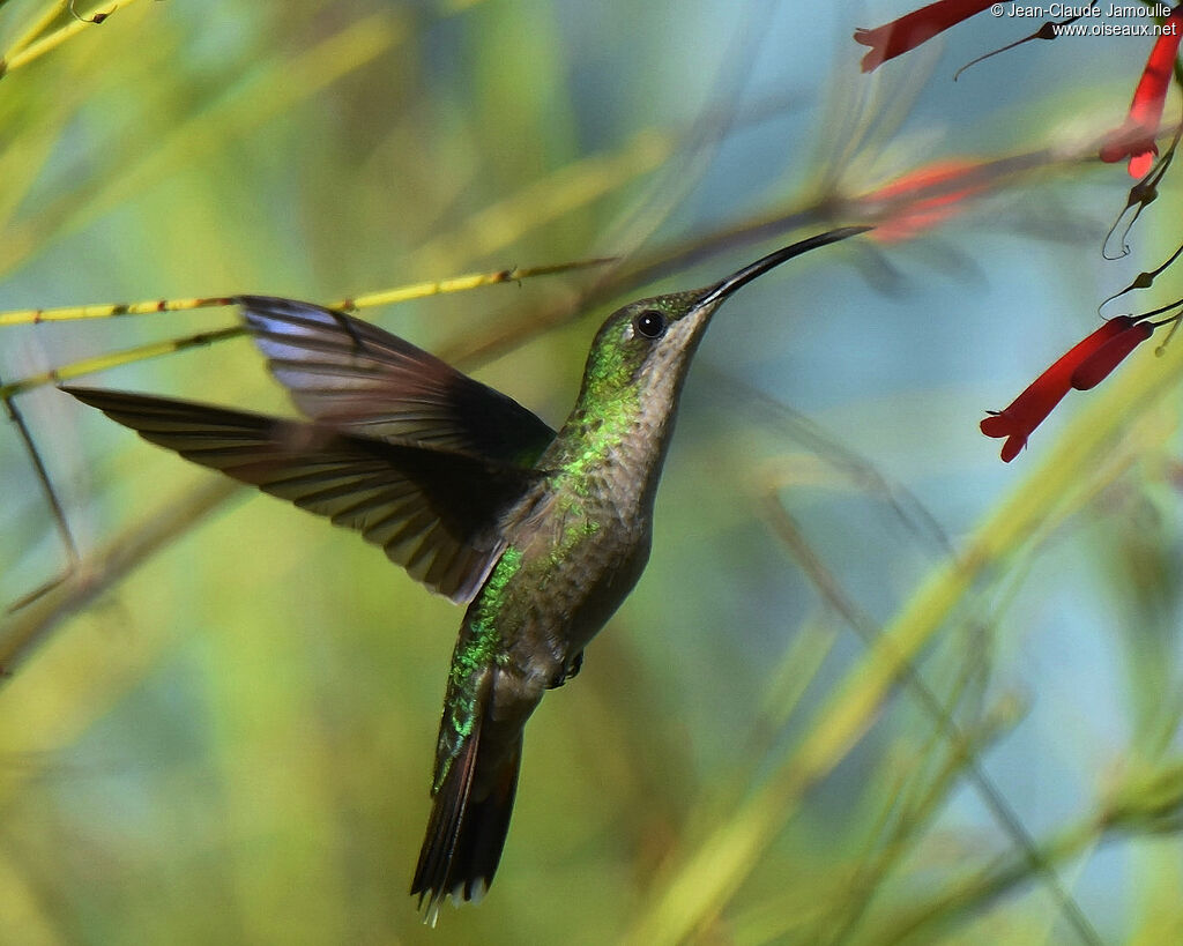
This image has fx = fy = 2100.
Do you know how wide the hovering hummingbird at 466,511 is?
8.6 cm
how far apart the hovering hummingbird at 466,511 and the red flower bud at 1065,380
10.6 cm
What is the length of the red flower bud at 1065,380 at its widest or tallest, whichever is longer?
2.4 cm
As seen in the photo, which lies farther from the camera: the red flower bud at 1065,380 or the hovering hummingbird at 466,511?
the hovering hummingbird
